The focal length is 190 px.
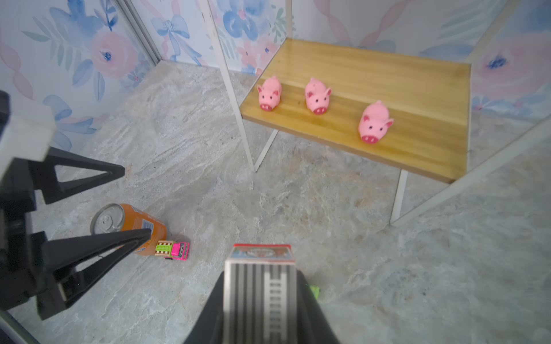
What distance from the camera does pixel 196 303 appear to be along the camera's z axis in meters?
0.33

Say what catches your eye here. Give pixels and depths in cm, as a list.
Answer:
- grey-roofed truck [258,285]: 6.8 cm

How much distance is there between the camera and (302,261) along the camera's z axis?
33.6 centimetres

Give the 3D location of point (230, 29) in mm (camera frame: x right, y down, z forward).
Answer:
(-84, -376, 544)

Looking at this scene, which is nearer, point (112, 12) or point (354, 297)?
point (354, 297)

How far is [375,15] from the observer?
0.40m

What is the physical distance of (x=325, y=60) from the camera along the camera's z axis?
326 mm

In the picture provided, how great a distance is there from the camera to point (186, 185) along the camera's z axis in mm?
441

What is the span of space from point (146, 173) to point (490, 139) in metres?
0.75

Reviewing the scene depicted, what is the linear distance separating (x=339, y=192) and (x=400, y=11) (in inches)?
13.88

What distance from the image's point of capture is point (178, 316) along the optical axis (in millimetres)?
323

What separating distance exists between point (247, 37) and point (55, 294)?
60.6cm

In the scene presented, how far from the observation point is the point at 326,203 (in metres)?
0.38

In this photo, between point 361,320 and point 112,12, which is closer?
point 361,320

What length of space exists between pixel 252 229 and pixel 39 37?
0.66 m

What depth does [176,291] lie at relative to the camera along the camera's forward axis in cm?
34.1

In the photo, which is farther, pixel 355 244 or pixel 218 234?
pixel 218 234

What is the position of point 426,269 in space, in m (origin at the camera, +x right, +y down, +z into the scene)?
(0.265, 0.147, 0.307)
